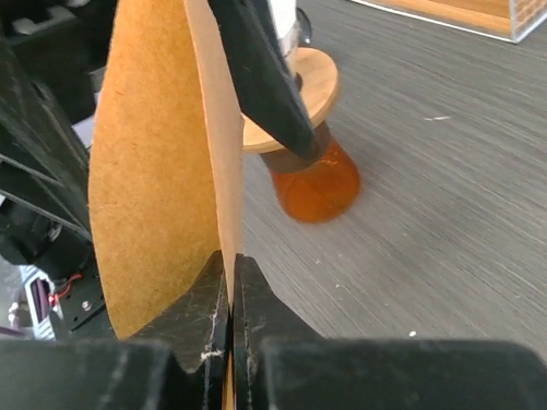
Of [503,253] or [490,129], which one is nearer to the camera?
[503,253]

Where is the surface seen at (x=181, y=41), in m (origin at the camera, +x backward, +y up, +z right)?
(-0.106, 0.037, -0.021)

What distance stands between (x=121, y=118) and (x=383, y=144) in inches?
17.49

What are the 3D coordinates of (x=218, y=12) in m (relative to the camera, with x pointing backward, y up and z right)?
(-0.201, 0.082, -0.024)

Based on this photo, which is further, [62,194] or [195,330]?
[62,194]

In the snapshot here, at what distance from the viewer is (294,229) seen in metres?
0.503

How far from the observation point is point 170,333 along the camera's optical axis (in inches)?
3.23

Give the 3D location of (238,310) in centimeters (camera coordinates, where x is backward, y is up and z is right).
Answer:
(-9.8, -2.2, -0.7)

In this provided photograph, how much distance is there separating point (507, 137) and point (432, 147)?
0.067 metres

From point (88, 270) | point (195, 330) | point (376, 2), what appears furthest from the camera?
point (376, 2)

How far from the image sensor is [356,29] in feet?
2.187

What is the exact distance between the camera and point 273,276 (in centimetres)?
47.9

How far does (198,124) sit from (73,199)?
7.7 cm

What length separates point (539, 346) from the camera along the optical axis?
0.349 meters

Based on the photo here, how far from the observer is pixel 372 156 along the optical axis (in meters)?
0.518

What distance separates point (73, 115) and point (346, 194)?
1.060ft

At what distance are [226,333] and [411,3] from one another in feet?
2.116

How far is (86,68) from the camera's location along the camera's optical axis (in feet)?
0.646

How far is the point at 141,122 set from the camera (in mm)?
110

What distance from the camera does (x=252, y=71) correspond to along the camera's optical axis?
0.208 m

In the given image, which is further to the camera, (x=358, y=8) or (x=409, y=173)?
(x=358, y=8)

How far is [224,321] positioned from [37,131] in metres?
0.099

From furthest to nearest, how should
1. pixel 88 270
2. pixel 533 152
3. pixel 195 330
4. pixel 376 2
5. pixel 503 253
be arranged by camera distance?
pixel 376 2
pixel 88 270
pixel 533 152
pixel 503 253
pixel 195 330
